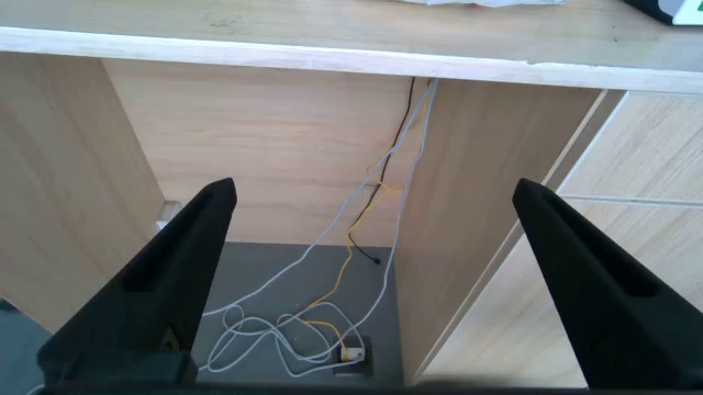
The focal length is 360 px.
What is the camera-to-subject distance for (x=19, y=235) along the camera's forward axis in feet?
2.088

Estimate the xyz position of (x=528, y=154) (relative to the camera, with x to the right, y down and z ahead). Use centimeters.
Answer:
(21.3, -6.1, 44.7)

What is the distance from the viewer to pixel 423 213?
92.1cm

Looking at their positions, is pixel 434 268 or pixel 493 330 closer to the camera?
pixel 493 330

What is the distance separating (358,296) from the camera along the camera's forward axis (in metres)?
1.193

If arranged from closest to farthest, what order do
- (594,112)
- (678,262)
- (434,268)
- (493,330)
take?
(594,112) → (678,262) → (493,330) → (434,268)

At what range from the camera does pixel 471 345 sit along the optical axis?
2.377 feet

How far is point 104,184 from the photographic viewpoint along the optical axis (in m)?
0.850

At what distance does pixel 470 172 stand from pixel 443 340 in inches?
13.32

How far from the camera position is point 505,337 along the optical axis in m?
0.688

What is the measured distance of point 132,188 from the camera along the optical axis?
959mm

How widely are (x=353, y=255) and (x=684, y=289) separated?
887mm

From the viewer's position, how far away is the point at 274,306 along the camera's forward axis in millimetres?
1163

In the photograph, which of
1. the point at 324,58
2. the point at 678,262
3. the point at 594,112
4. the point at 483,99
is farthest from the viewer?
the point at 483,99

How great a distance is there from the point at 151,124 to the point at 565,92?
92.1 centimetres

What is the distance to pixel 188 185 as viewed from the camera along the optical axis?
110.1 cm

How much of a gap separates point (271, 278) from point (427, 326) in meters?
0.572

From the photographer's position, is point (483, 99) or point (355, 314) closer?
point (483, 99)

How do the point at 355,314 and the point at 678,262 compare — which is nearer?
the point at 678,262

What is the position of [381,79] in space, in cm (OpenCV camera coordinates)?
(6.8, -28.7, 84.9)

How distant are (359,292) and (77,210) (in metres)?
0.787

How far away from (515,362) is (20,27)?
35.77 inches

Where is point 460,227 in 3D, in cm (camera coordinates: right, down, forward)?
(19.3, 4.1, 66.0)
